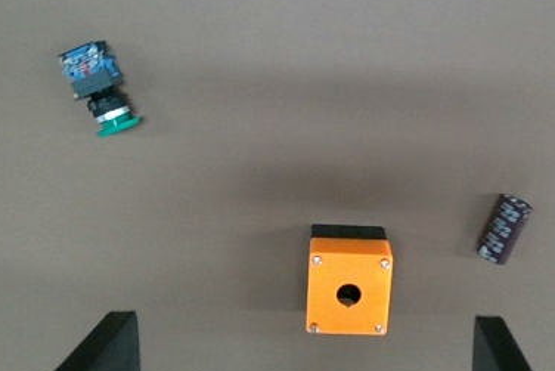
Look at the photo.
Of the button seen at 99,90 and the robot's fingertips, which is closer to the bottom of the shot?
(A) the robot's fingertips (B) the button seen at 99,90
(A) the robot's fingertips
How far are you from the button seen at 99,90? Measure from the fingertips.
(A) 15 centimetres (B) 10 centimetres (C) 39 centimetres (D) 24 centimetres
(C) 39 centimetres
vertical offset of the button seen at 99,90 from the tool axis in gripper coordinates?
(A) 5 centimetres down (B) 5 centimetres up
(B) 5 centimetres up
